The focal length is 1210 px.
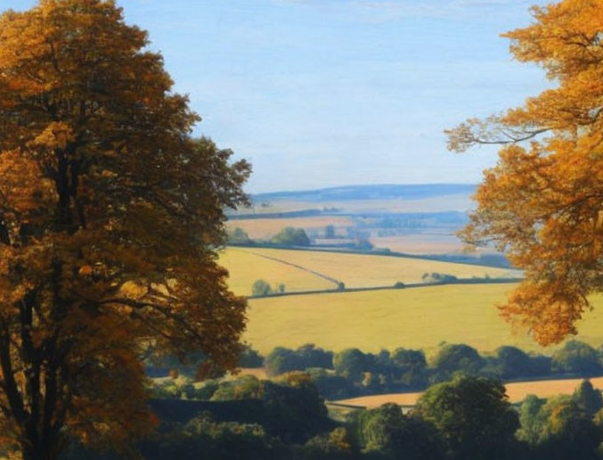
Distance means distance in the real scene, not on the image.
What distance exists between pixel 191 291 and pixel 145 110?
4715mm

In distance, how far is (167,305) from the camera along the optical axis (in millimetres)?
30981

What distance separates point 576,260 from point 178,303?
9.95 m

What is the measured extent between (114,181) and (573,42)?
11.7m

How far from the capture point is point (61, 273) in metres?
29.2

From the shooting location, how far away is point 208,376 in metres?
32.2

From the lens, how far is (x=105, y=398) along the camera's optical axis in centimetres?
3178

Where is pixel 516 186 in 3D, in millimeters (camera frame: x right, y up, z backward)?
(4878, 973, -28006)

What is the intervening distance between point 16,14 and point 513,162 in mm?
13089

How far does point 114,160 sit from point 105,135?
0.68m

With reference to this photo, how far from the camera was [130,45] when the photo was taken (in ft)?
99.4

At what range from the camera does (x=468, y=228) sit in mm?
28501

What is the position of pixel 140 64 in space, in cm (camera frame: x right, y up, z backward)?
(-404, 413, -3042)

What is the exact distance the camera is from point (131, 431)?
105ft

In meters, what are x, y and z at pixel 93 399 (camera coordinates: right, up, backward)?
(-5.51, -4.48, -31.70)

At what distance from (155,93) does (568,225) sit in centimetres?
1054

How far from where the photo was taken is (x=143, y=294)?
103 ft

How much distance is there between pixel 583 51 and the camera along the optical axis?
91.8 feet
